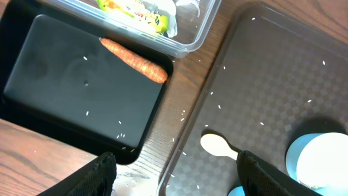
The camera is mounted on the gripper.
* **the carrot stick @ (133,60) fingertip range:** 9.0 inches
* **required vertical end effector shift to the wrapper @ (130,13), wrist frame:** 2.7 inches up
* **lateral gap from the gripper to the black tray @ (70,92):** 7.2 inches to the left
* **the wrapper @ (130,13) ahead of fingertips along the gripper's axis:** 9.0 inches
* **the wrapper @ (130,13) sideways correction:** 2.7 inches to the left
* **the black tray @ (70,92) depth from viewpoint:** 12.1 inches
